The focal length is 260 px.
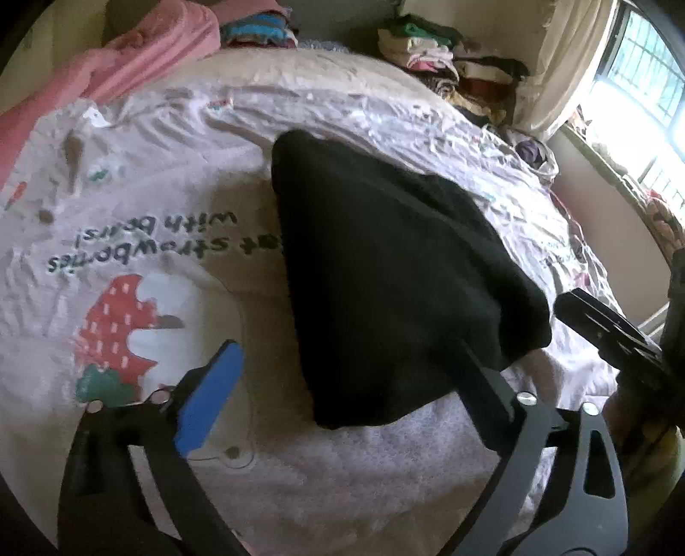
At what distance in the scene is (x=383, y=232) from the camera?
6.21 inches

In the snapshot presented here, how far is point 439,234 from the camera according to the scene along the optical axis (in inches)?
6.77

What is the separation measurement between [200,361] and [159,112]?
16.41 inches

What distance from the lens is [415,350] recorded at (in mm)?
129

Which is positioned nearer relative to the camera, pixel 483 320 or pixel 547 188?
pixel 483 320

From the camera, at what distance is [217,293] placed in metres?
0.177

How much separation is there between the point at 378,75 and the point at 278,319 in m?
1.101

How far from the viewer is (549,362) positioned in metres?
0.179

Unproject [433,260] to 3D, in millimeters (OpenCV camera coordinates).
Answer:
(57, -8, 157)

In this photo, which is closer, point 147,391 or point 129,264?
point 147,391

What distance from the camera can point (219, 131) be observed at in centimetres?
31.4

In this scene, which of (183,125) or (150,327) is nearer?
(150,327)

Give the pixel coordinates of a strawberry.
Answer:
(116, 325)

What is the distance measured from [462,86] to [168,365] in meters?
1.829

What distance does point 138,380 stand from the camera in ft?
0.409

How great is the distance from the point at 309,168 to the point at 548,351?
26.7 centimetres

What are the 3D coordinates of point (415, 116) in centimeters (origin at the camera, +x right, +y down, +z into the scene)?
(16.5, -35.6, 50.5)

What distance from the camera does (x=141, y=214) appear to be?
0.194 metres
